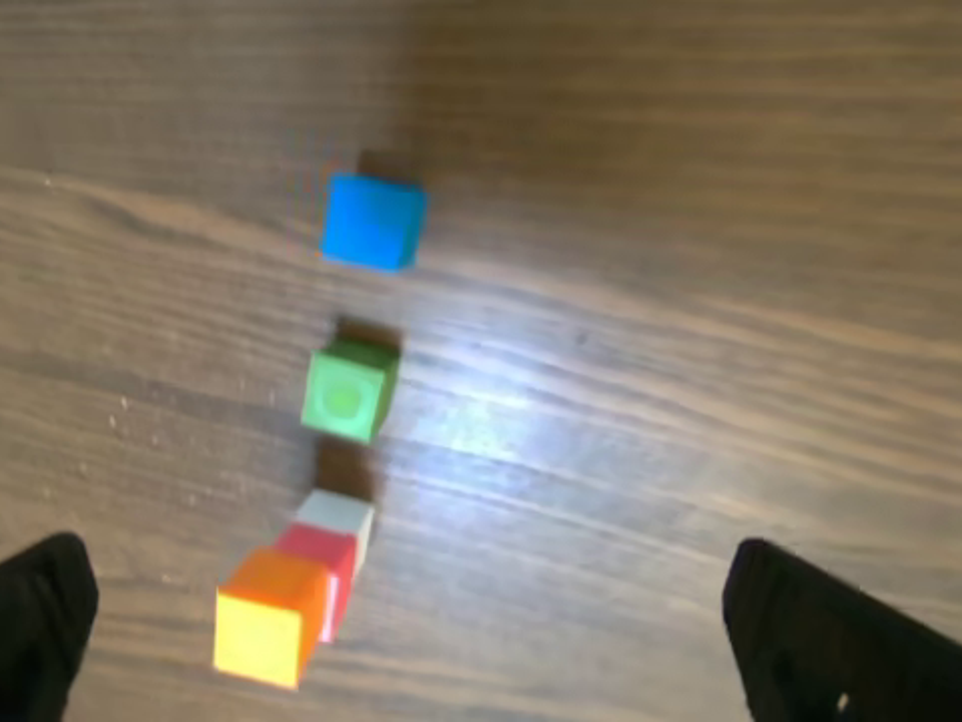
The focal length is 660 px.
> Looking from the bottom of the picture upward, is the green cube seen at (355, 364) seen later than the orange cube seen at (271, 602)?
yes
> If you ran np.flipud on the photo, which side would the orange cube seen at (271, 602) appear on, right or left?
left
